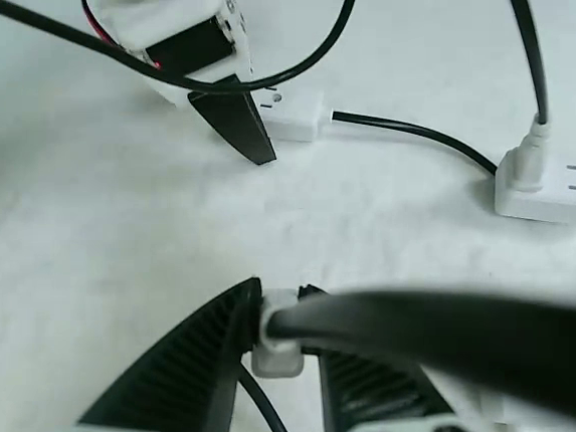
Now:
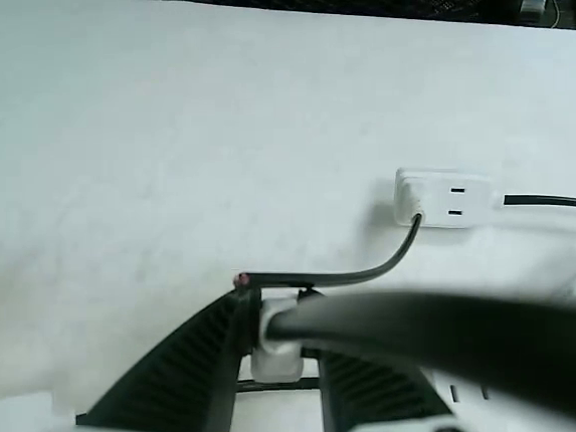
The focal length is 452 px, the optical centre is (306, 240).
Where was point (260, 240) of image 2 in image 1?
[323, 190]
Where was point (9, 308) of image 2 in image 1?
[64, 218]
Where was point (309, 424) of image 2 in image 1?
hidden
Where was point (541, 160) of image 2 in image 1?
out of view
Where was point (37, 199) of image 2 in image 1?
[98, 110]
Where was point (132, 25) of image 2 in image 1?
out of view
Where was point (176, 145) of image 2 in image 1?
hidden
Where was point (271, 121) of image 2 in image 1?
[348, 64]
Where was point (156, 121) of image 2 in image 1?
hidden
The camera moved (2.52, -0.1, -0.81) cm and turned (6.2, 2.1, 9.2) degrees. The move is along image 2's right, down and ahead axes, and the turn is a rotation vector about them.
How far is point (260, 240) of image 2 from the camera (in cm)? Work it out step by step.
Match in image 1: (323, 190)
Lens distortion: small
With the camera's turn undone = (323, 190) rotated by (-6.2, -2.1, -9.2) degrees = (302, 238)
Parallax in x = 302 - 260 = 42 px
Pixels from centre = 302 - 306 = -4 px
Depth = (focal length * move right - pixels from centre * move ahead) / parallax = (452 * 2.52 - (-4) * (-0.81)) / 42 = (1139.04 - 3.24) / 42 = 1135.8 / 42 = 27.0 cm
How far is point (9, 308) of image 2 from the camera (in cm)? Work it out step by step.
Match in image 1: (64, 218)
Lens distortion: small
With the camera's turn undone = (64, 218) rotated by (-6.2, -2.1, -9.2) degrees = (44, 308)
Parallax in x = 44 - 9 = 35 px
Pixels from centre = 44 - 306 = -262 px
Depth = (focal length * move right - pixels from centre * move ahead) / parallax = (452 * 2.52 - (-262) * (-0.81)) / 35 = (1139.04 - 212.22) / 35 = 926.82 / 35 = 26.5 cm
